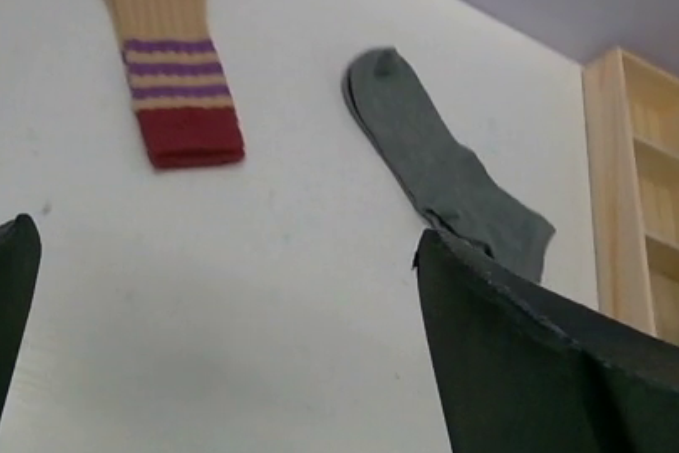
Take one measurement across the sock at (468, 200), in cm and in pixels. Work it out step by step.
True size: about 24.6 cm
Edges: (348, 65), (539, 280)
Size in the image = sqrt((539 - 348)^2 + (280 - 65)^2) = 288 px
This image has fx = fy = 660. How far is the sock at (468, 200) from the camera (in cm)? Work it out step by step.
Distance from the camera = focal length * true size / size in the image = 660 * 24.6 / 288 = 56.4 cm
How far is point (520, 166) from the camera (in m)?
0.628
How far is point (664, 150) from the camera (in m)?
0.649
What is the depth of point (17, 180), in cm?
43.3
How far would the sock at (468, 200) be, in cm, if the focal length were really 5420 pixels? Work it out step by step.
Distance from the camera = focal length * true size / size in the image = 5420 * 24.6 / 288 = 463.0 cm
